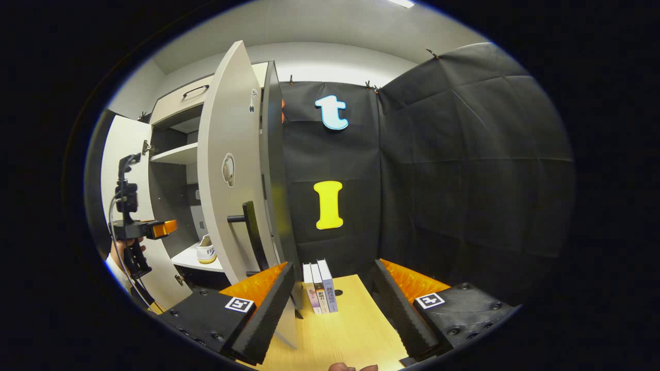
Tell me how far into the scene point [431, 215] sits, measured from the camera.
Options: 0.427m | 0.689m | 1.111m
0.689m
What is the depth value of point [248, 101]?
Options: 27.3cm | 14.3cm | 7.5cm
27.3cm
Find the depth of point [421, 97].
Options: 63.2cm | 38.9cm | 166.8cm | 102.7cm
63.2cm
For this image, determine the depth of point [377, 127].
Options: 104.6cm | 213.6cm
104.6cm
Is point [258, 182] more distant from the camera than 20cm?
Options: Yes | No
Yes
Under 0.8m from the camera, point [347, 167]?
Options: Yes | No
No
